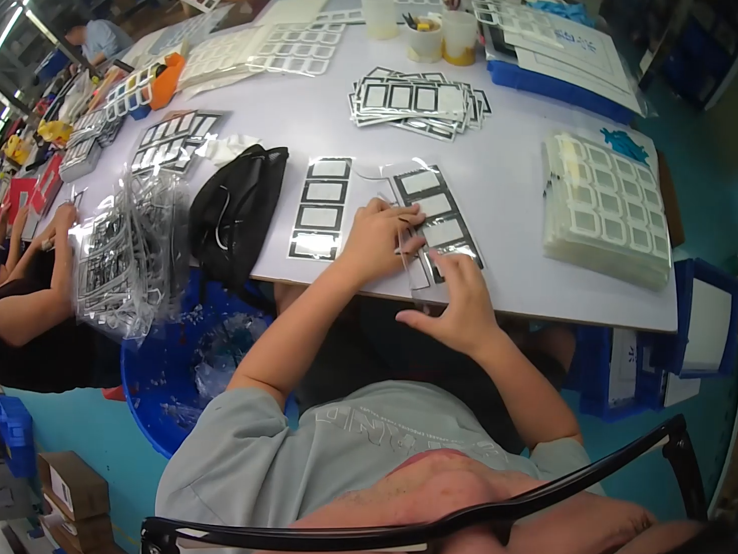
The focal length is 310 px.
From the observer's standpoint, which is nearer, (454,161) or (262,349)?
(262,349)

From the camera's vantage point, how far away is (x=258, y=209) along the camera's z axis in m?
0.532

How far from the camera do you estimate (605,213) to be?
0.420m

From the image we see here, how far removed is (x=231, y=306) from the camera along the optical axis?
3.645ft

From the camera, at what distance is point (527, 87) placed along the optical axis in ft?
1.863

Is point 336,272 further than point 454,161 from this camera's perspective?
No

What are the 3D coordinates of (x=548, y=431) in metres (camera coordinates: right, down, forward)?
(0.284, 0.237, 0.377)

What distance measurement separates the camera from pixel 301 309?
0.431m

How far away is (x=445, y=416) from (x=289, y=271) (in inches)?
13.31

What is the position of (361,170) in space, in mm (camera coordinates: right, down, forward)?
(-11, -195, 545)

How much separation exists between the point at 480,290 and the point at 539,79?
0.554 metres

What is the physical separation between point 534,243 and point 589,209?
4.89 inches

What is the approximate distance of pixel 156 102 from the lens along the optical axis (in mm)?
737

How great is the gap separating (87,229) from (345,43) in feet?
2.762

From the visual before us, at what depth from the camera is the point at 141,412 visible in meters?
0.660

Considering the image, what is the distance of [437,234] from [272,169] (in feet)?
1.047

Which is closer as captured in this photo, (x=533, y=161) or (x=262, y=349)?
(x=262, y=349)

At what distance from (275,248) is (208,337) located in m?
0.756

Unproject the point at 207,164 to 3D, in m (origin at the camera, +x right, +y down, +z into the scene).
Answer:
(-0.358, -0.254, 0.591)

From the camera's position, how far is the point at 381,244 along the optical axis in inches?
17.33

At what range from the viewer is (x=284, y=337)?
41.9 cm
